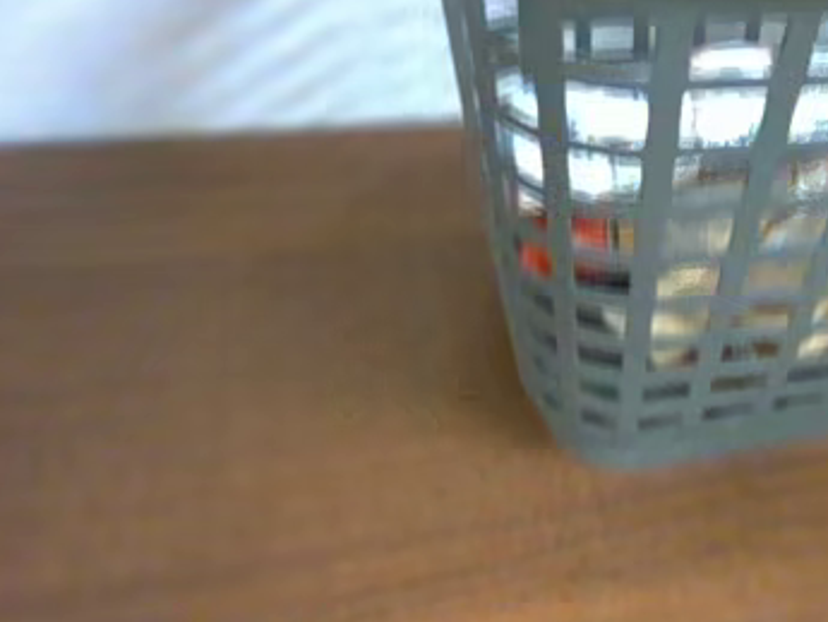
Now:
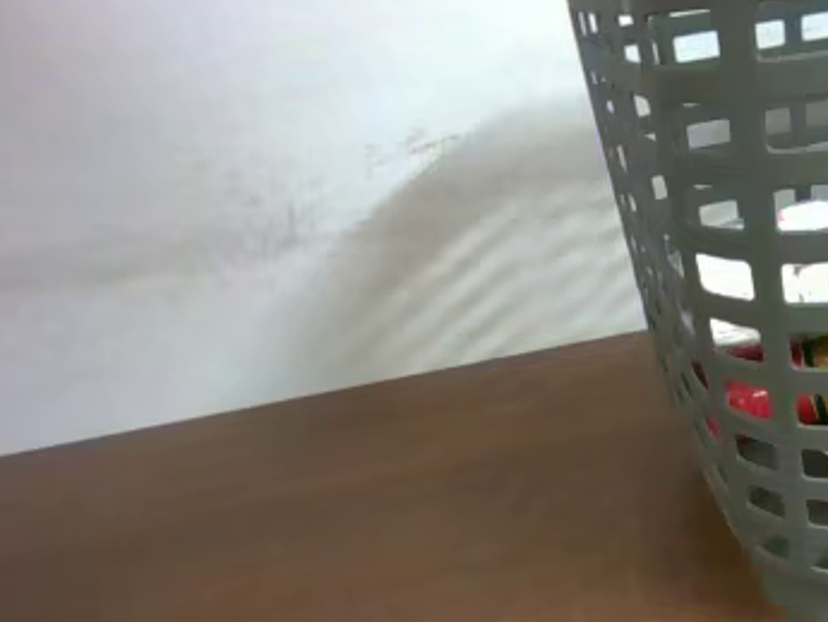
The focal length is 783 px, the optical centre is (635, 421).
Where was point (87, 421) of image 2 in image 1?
out of view
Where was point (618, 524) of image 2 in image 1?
[427, 339]
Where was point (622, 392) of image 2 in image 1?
[445, 190]
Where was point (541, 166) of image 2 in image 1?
out of view
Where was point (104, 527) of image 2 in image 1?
out of view
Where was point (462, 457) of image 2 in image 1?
[276, 242]
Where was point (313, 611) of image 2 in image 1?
[126, 396]
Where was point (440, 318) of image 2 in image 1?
[252, 71]
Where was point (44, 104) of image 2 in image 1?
out of view
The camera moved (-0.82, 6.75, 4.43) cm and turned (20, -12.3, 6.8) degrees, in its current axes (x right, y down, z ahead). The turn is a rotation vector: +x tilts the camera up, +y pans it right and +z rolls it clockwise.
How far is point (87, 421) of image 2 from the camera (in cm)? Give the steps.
Match in image 1: out of view, so can't triangulate
Estimated depth ≈ 59.5 cm
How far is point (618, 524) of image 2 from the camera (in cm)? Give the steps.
Match in image 1: (427, 339)
Lens distortion: small
Without the rotation = (427, 339) rotated by (-20, 12.3, -6.8) degrees = (606, 631)
Disparity in y = 631 − 524 = 107 px
Pixels from centre = 631 − 421 = 210 px
Depth = (focal length × move down − pixels from centre × move ahead) / disparity = (783 × 6.75 − 210 × 4.43) / 107 = (5285.25 − 930.3) / 107 = 4354.95 / 107 = 40.7 cm
